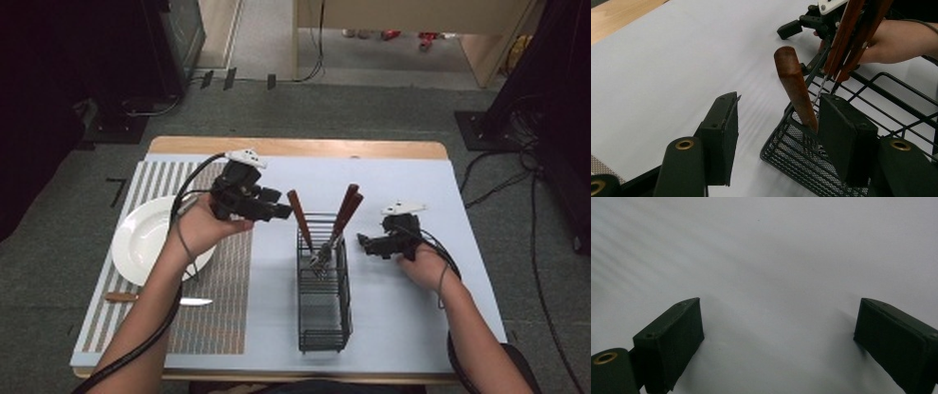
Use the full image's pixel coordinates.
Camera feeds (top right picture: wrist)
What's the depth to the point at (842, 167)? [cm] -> about 8.1 centimetres
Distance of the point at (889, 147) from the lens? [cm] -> about 6.7 centimetres
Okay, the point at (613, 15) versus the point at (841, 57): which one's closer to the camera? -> the point at (841, 57)
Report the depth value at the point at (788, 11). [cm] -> about 41.7 centimetres
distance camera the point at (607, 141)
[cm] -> about 22.9 centimetres
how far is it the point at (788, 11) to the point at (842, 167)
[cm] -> about 39.4 centimetres
